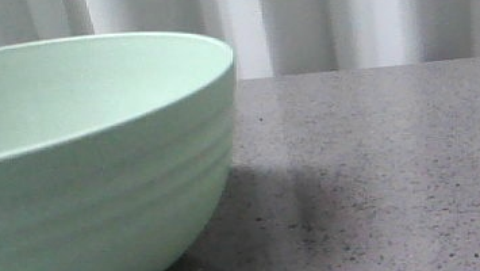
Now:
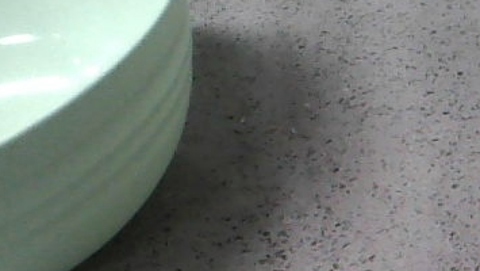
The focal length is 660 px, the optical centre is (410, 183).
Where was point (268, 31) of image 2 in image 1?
[295, 166]
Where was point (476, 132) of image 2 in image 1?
[471, 220]
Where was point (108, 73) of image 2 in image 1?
[172, 105]
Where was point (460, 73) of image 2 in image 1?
[458, 185]
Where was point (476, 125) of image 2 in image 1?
[471, 215]
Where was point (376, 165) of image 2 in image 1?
[383, 244]
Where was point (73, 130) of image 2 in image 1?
[140, 143]
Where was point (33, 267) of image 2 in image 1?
out of view
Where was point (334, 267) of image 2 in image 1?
out of view
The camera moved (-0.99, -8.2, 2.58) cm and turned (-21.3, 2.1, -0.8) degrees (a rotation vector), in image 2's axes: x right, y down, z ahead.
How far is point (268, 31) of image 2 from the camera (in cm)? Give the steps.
In image 1: (295, 166)
Lens distortion: small
Without the rotation = (295, 166) rotated by (21.3, -2.1, 0.8) degrees = (261, -97)
Shift in y = -97 - 31 = -128 px
Pixels from centre = -97 - 183 = -280 px
Depth = (focal length × move down - pixels from centre × move ahead) / shift = (660 × (-8.2) - (-280) × 2.58) / (-128) = (-5412 - (-722.4)) / (-128) = -4689.6 / (-128) = 36.6 cm
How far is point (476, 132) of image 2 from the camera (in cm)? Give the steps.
In image 1: (471, 220)
Lens distortion: small
Without the rotation = (471, 220) rotated by (21.3, -2.1, 0.8) degrees = (450, -32)
Shift in y = -32 - 132 = -164 px
Pixels from centre = -32 - 183 = -215 px
Depth = (focal length × move down - pixels from centre × move ahead) / shift = (660 × (-8.2) - (-215) × 2.58) / (-164) = (-5412 - (-554.7)) / (-164) = -4857.3 / (-164) = 29.6 cm
